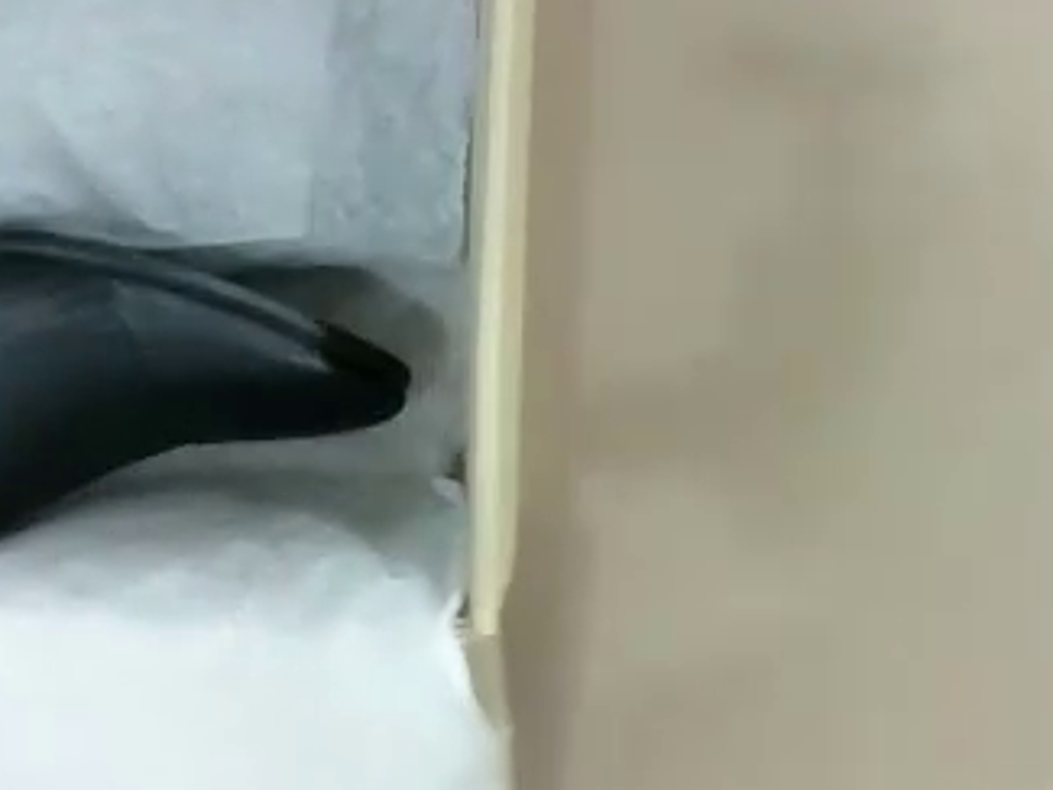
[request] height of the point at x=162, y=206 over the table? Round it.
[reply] approx. 3 inches
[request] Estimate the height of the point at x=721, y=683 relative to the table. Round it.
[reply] approx. 0 inches
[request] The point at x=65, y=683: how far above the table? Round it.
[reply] approx. 4 inches
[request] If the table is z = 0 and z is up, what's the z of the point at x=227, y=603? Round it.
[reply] approx. 5 inches
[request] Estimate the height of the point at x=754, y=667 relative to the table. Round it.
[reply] approx. 0 inches
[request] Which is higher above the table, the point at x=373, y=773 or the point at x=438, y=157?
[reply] the point at x=373, y=773
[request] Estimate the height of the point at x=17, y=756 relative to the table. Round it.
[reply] approx. 3 inches
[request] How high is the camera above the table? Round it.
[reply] approx. 16 inches
